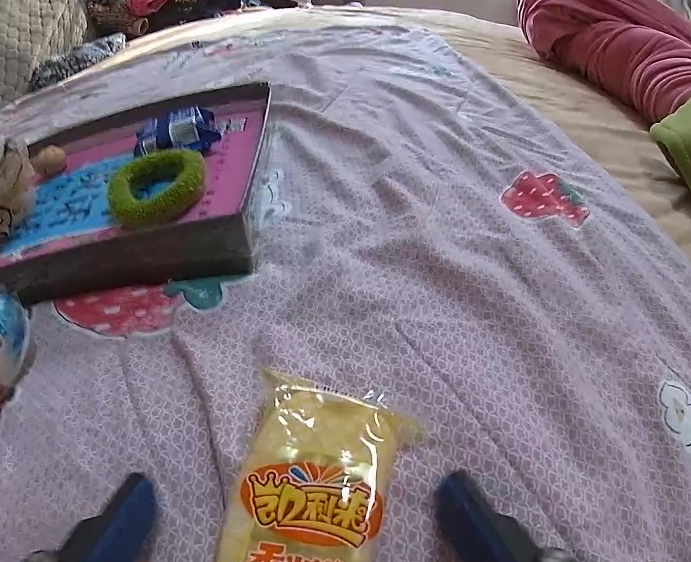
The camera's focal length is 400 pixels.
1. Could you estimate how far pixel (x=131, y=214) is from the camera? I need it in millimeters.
216
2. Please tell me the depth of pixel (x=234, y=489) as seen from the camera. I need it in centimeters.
8.9
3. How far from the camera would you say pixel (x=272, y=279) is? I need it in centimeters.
18.9
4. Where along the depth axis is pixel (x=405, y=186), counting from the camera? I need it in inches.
9.6
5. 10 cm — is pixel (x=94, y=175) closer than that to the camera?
no
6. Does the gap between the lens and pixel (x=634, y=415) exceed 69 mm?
yes
